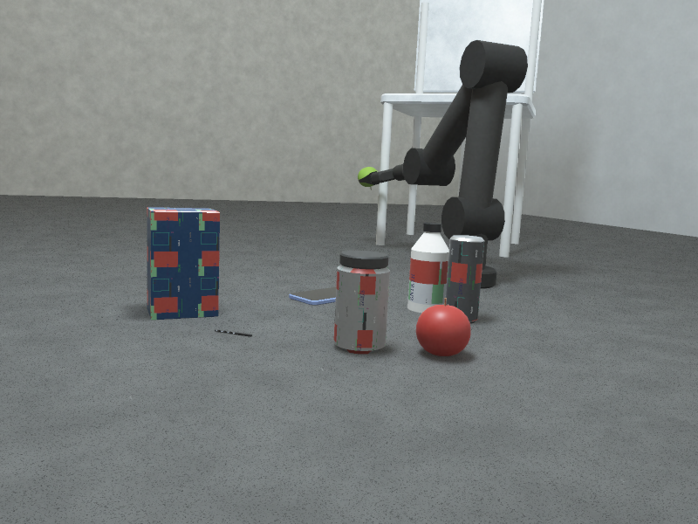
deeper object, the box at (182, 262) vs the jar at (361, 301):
the box
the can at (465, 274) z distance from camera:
0.903m
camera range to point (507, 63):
1.130m
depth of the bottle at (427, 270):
0.965m
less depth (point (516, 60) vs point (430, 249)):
point (430, 249)
